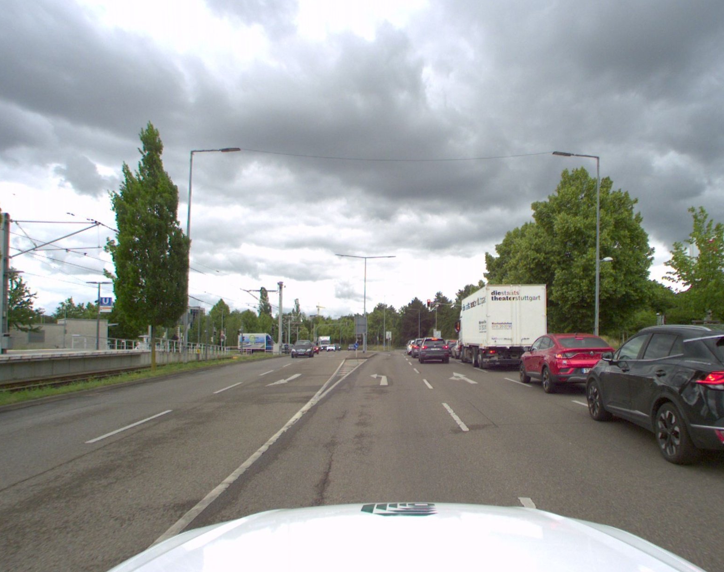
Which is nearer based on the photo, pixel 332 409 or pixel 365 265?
pixel 332 409

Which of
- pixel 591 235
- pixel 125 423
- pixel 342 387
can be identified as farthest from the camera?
pixel 591 235

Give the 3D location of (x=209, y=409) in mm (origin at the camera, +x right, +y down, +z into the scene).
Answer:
(-3237, 2632, 9711)

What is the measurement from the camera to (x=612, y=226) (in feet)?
85.3

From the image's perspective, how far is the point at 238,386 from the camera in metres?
14.4

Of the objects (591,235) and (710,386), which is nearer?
(710,386)

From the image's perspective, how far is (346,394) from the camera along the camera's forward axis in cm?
1172

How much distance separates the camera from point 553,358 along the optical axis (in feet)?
36.0

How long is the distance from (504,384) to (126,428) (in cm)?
1009

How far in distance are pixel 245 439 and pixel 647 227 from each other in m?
30.2

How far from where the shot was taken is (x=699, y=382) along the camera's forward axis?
14.7 ft

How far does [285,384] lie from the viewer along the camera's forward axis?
15.0 metres

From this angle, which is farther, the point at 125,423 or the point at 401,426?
the point at 125,423

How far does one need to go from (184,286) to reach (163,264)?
1716 mm

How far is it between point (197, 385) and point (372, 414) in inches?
336

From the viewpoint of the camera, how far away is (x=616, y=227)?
26225 mm

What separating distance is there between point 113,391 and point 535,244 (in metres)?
23.6

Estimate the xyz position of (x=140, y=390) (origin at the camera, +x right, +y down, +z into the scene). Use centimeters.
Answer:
(-664, 316, 1390)

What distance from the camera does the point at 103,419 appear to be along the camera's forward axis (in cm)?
873

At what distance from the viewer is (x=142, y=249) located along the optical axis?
19823 millimetres

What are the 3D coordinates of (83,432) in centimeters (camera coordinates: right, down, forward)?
(-459, 242, 761)

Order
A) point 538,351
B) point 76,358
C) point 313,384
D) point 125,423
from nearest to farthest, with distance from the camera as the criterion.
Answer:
point 125,423
point 538,351
point 313,384
point 76,358

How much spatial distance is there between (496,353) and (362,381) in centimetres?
696
